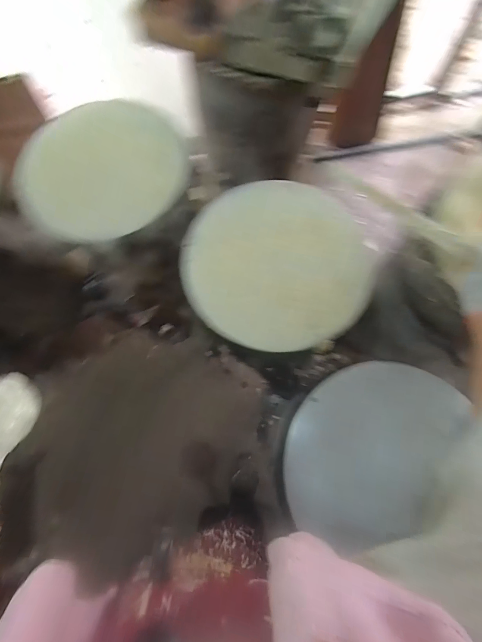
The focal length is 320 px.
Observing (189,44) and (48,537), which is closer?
(189,44)

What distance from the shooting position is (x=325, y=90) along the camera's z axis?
0.762m

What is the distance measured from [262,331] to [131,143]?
0.512 m

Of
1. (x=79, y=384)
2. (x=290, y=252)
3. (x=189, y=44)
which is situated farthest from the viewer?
(x=79, y=384)

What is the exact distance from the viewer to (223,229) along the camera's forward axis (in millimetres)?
658

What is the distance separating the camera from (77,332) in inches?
56.70

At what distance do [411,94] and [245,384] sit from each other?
215.1cm

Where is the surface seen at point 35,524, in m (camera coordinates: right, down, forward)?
(-0.803, 0.794, 1.231)

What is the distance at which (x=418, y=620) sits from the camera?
0.184m

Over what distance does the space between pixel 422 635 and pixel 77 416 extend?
1.497 m

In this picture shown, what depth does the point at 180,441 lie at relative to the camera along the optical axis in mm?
1375

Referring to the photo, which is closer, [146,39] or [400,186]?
[146,39]

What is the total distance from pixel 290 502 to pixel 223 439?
2.873 feet

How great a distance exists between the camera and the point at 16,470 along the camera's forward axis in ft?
4.281

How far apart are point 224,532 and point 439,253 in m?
0.704

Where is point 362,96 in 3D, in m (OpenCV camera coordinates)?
(0.628, -1.161, 1.630)

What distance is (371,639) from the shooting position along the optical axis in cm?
17.6

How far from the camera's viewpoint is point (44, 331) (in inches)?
44.94

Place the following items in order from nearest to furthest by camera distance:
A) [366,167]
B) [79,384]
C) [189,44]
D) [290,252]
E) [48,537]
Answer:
[290,252]
[189,44]
[48,537]
[79,384]
[366,167]

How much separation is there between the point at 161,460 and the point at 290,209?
117.4 centimetres

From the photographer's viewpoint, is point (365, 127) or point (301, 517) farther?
point (365, 127)

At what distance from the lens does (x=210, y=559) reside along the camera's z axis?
0.541 m

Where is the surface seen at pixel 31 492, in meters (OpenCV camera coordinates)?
(-0.861, 0.707, 1.296)
